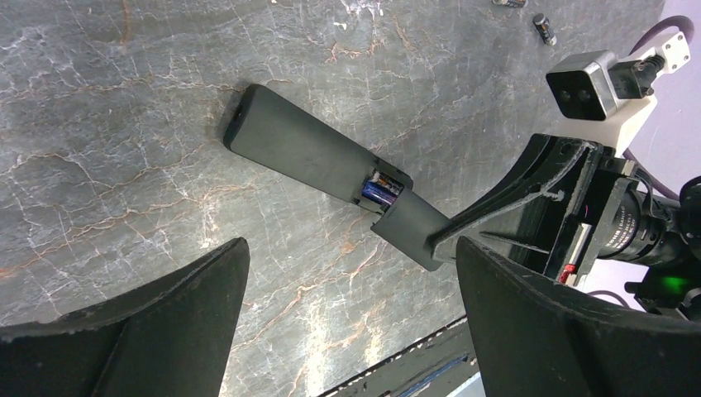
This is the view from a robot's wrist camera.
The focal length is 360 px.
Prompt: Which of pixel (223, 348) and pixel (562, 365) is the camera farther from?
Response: pixel (223, 348)

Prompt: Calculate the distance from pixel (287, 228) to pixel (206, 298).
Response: 5.0 inches

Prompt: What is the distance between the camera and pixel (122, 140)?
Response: 6.3 inches

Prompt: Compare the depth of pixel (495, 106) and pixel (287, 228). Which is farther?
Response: pixel (495, 106)

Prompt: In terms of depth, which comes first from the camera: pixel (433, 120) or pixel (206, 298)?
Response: pixel (206, 298)

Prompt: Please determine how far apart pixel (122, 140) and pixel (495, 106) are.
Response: 12.2 inches

